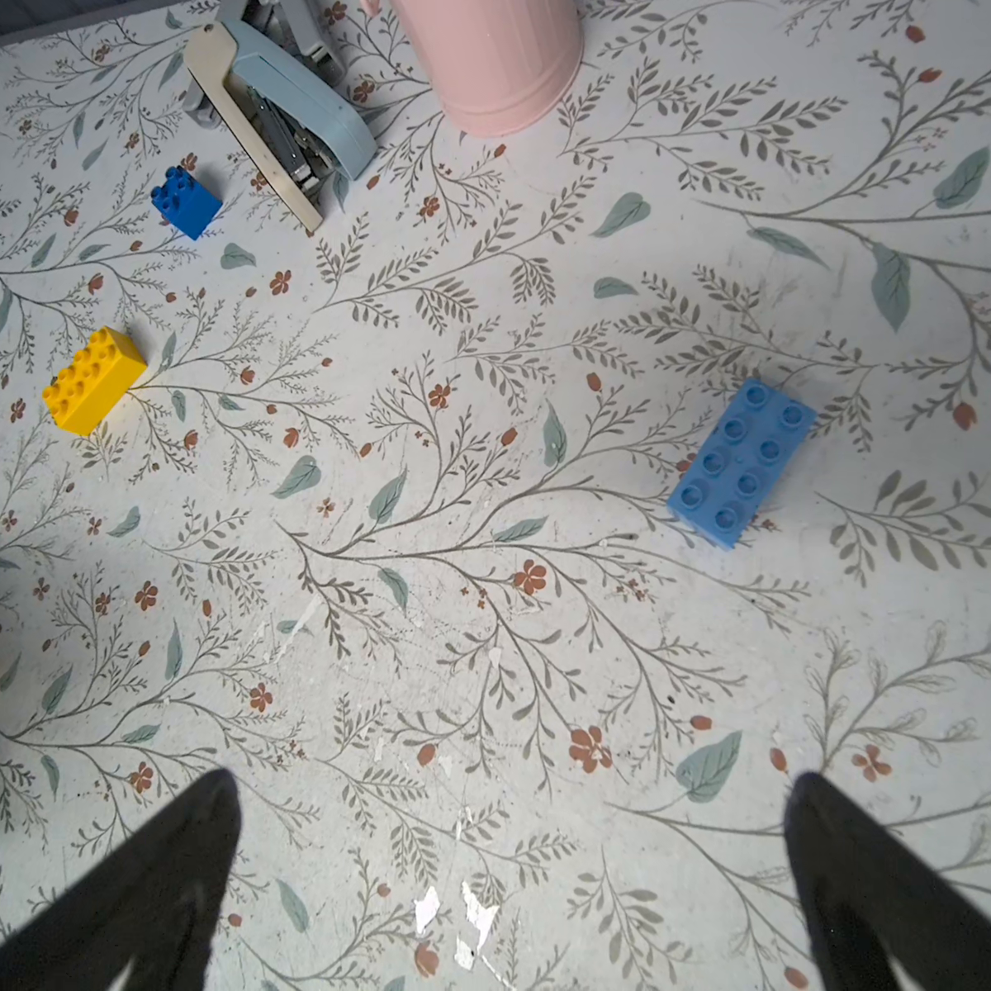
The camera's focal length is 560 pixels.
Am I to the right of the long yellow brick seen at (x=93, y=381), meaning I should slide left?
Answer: yes
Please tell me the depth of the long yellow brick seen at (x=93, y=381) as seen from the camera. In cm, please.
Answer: 36.4 cm
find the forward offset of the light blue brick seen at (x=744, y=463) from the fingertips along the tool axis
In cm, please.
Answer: 15.3 cm
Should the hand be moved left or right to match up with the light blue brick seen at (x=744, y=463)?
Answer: right
